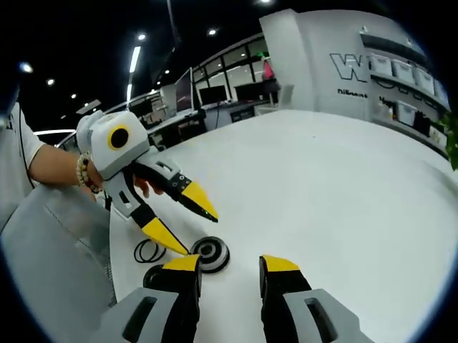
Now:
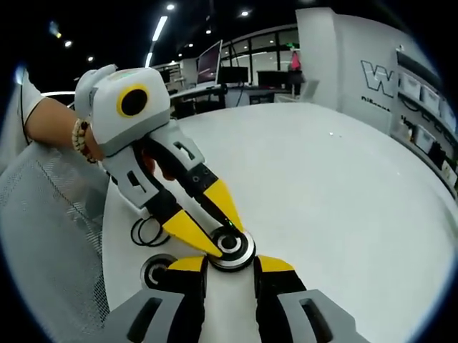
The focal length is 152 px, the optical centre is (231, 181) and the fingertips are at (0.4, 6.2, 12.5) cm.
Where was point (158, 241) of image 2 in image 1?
[156, 257]
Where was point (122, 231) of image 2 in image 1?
[125, 253]
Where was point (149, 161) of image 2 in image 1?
[143, 183]
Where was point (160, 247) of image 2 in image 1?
[158, 261]
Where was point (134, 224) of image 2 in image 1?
[136, 247]
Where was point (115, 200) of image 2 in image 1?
[117, 227]
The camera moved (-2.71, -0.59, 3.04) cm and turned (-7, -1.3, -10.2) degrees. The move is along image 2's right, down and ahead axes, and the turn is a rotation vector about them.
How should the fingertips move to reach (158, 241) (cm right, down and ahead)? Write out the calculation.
In image 1: (156, 257)
Lens distortion: too large to triangulate
Estimated depth ≈ 13.8 cm
Right of the camera ≈ -7.7 cm
Down from the camera ≈ 6.4 cm
Offset = (right, down, depth) - fingertips = (-7.7, 6.4, 13.8) - (0.4, 6.2, 12.5) = (-8.1, 0.2, 1.3) cm
If I closed now, would that point be between the fingertips? no
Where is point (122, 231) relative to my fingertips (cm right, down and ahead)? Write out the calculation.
In image 1: (125, 253)
Lens distortion: too large to triangulate
Estimated depth ≈ 14.6 cm
Right of the camera ≈ -13.6 cm
Down from the camera ≈ 6.2 cm
Offset = (right, down, depth) - fingertips = (-13.6, 6.2, 14.6) - (0.4, 6.2, 12.5) = (-14.0, 0.0, 2.1) cm
If I closed now, would that point be between the fingertips? no
